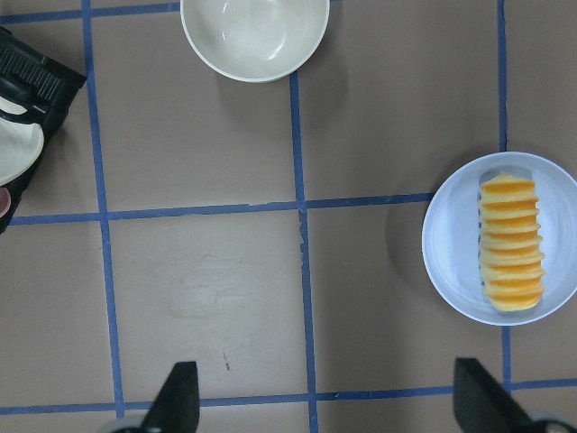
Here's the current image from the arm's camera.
### What is the separation between the fingertips and the bread located at x=511, y=256?
That's about 37.7 centimeters.

